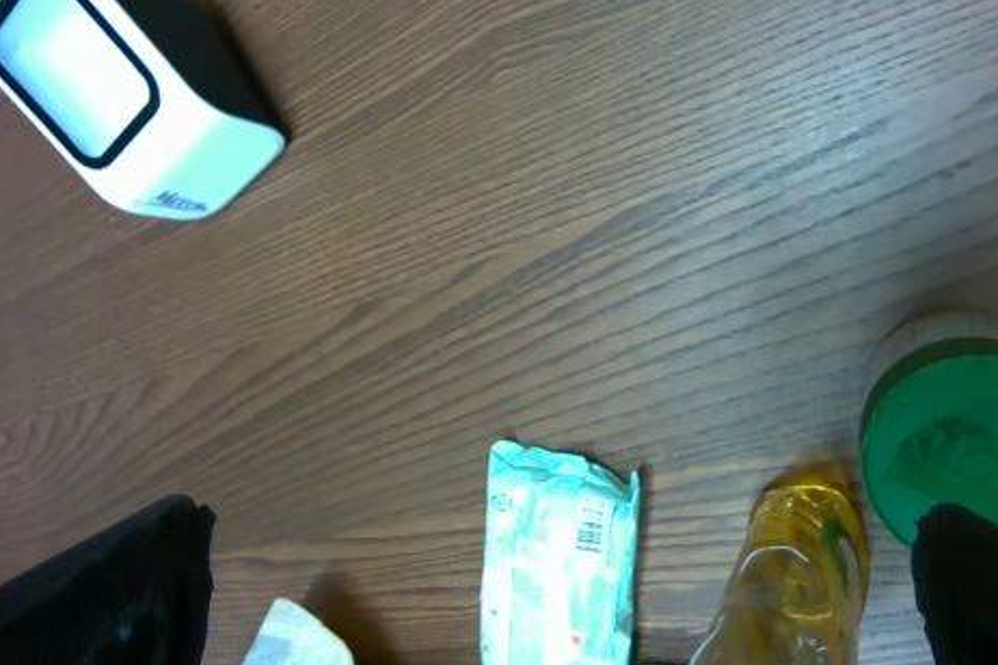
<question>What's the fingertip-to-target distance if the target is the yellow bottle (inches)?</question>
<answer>5.9 inches</answer>
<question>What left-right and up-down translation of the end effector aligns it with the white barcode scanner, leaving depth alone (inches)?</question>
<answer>8.9 inches to the left, 1.3 inches up</answer>
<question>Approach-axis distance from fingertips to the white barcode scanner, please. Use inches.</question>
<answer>10.6 inches</answer>
